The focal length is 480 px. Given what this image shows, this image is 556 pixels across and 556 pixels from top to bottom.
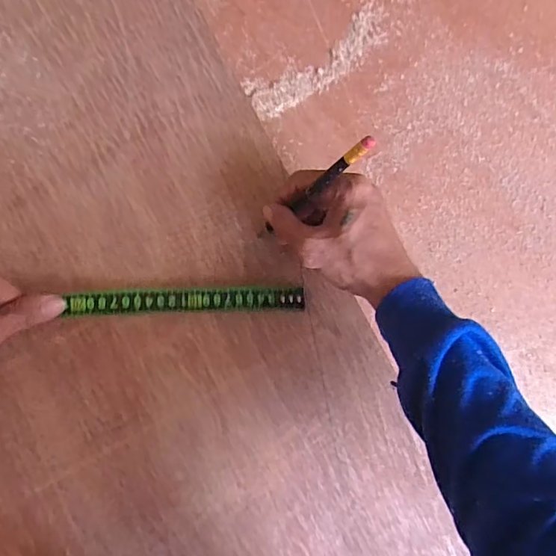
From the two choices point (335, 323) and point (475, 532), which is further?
point (335, 323)

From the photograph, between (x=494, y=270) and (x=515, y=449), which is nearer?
(x=515, y=449)

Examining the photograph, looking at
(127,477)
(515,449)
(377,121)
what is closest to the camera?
(515,449)

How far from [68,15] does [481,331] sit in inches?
18.24

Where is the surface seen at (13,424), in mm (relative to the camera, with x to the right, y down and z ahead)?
(-235, 130, 427)

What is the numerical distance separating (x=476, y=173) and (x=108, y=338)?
415 mm

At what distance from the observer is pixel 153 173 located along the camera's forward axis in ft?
1.492

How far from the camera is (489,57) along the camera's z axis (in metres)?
0.532

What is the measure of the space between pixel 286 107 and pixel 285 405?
0.303 meters

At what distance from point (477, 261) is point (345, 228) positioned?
0.223 metres

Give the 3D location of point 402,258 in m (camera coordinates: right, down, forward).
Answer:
(0.096, -0.015, 0.371)

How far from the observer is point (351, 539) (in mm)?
443

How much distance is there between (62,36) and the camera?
45.6 centimetres

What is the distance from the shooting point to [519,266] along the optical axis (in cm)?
51.6

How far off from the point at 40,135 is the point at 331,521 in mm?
448

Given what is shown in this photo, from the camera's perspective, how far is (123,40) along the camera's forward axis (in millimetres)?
460

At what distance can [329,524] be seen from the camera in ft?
1.459

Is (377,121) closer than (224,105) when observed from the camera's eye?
No

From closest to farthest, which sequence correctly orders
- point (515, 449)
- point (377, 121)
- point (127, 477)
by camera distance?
point (515, 449), point (127, 477), point (377, 121)

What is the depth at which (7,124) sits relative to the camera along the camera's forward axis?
445 mm

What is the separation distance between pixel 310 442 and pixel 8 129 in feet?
1.326

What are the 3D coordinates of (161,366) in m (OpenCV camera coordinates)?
(-0.107, 0.081, 0.442)

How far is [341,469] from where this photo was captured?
0.451 m
